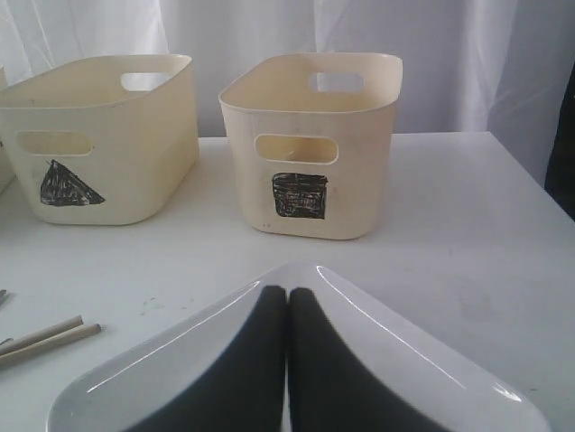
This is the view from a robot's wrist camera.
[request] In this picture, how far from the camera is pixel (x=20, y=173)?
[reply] About 19.6 inches.
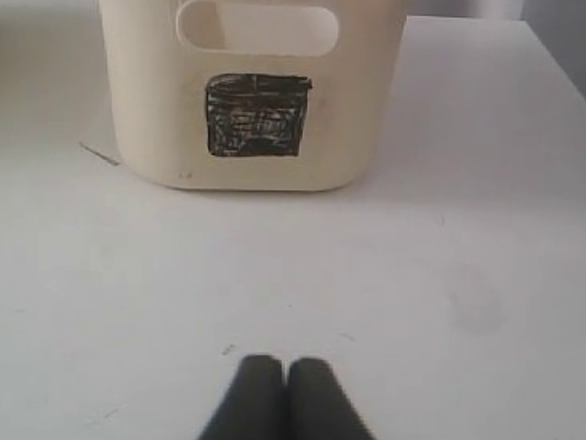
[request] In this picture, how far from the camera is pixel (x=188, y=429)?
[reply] About 12.6 inches.
